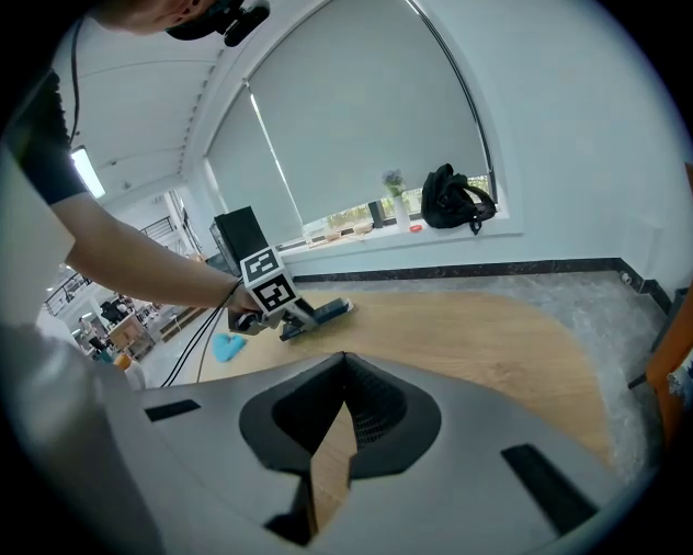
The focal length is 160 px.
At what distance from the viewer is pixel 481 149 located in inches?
26.75

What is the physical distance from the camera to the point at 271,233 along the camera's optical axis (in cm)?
213.8

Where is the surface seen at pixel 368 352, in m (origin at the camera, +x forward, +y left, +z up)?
(0.272, -0.039, -0.131)

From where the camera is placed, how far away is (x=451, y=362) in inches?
7.76

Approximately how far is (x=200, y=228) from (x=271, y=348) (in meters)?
4.667

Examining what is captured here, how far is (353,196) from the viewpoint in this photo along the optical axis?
129.4cm

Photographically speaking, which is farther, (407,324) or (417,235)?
(417,235)

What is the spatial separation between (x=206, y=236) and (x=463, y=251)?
15.465 feet

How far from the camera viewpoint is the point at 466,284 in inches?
36.35

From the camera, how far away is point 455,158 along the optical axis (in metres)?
0.793

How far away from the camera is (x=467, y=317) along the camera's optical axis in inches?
9.81

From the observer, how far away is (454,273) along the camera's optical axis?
3.314 ft

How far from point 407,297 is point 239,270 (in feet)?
5.350

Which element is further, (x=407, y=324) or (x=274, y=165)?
(x=274, y=165)

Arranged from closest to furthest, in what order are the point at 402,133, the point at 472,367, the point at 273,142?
the point at 472,367 < the point at 402,133 < the point at 273,142

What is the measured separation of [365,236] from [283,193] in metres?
1.095

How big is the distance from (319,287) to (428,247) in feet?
3.639

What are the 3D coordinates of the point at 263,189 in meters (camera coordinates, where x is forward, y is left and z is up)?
(1.757, 1.017, 1.079)

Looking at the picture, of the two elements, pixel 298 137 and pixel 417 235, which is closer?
pixel 417 235

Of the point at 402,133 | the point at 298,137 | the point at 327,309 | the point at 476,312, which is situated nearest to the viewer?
the point at 476,312

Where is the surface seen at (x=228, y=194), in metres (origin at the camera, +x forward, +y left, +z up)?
(2.190, 1.929, 1.345)

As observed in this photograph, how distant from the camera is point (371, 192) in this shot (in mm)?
1206

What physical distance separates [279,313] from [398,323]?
0.721 ft
